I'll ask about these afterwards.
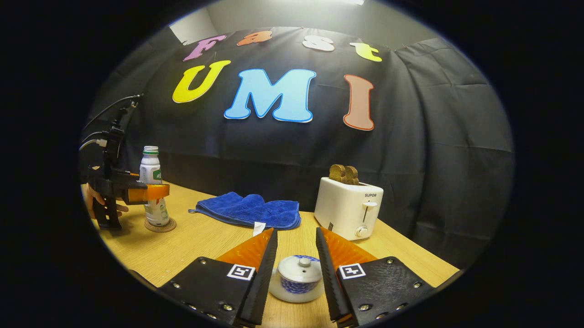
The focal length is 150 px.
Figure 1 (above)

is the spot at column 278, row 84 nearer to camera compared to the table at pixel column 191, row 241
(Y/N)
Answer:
N
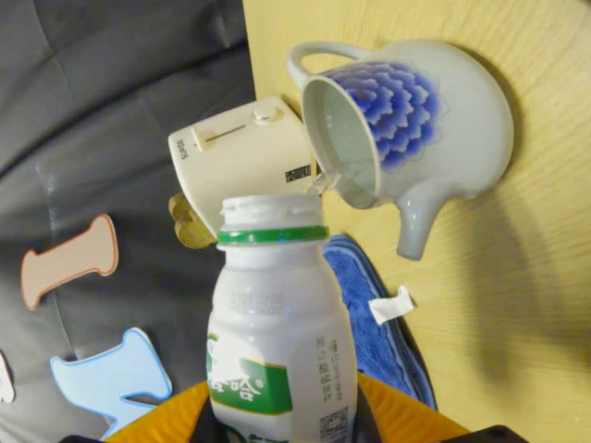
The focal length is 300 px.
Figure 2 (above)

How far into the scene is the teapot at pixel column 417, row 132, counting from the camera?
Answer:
86 millimeters
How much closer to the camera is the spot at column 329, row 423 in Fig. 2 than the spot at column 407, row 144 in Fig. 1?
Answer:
393 millimeters
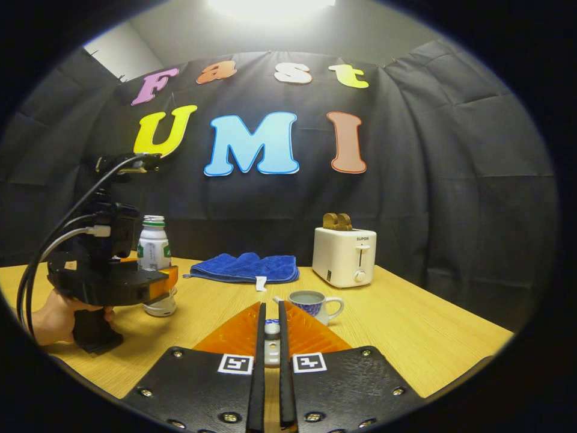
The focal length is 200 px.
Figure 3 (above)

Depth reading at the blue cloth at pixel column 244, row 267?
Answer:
494 millimeters
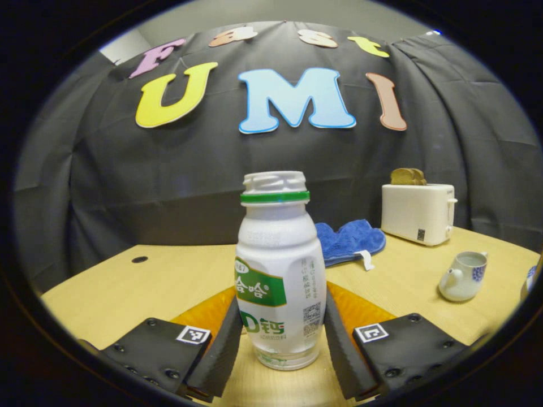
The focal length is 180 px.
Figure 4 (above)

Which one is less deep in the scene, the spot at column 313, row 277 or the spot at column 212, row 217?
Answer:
The spot at column 313, row 277
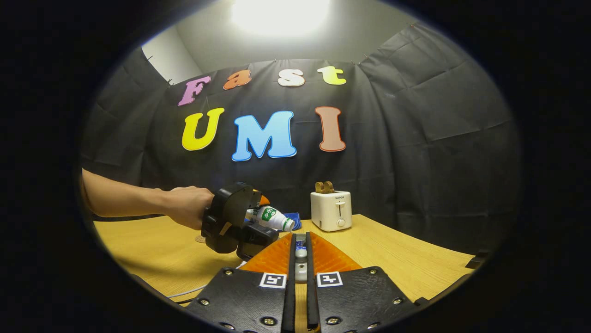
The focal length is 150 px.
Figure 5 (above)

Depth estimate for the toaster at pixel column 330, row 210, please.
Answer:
500 millimeters
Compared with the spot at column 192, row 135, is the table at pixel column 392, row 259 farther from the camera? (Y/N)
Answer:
N
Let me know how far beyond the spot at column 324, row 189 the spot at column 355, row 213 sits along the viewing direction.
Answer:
122 millimeters
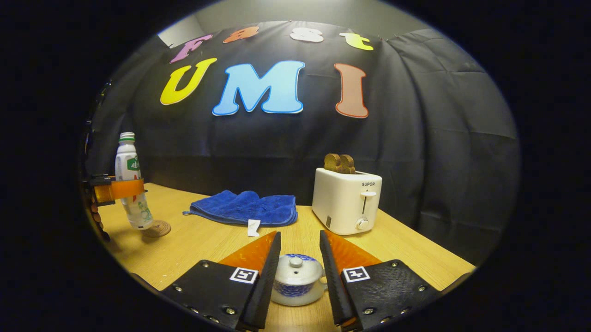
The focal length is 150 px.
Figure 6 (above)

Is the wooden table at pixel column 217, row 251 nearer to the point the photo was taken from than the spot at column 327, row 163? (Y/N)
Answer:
Y
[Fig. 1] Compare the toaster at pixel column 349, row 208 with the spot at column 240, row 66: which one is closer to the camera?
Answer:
The toaster at pixel column 349, row 208
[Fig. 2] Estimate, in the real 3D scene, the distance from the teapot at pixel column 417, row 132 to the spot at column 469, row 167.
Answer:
27 millimeters
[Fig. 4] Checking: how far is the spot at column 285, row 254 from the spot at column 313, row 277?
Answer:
25 millimeters
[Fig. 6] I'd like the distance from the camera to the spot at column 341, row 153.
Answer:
533 millimeters
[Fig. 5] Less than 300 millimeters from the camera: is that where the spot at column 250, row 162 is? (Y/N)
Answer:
N
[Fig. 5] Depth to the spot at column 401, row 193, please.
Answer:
570 millimeters
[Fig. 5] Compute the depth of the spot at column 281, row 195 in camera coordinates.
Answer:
747 millimeters
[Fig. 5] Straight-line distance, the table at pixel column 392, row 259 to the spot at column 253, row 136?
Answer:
839 millimeters
